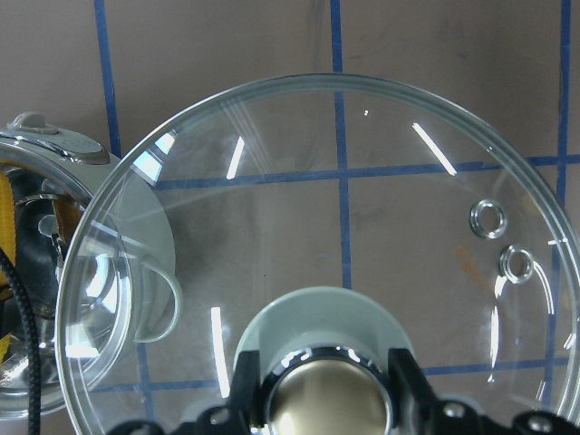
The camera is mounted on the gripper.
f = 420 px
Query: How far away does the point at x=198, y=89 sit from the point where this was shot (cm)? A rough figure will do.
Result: Approximately 44 centimetres.
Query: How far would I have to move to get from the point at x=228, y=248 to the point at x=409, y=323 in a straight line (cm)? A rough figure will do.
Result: Approximately 22 centimetres.
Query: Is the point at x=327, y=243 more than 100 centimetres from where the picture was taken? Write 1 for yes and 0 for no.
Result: 0
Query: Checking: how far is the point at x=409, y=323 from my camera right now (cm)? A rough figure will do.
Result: Approximately 48 centimetres.
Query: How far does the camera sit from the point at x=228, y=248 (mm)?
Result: Approximately 419 millimetres.
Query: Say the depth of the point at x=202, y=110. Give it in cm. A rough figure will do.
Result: Approximately 19 centimetres.
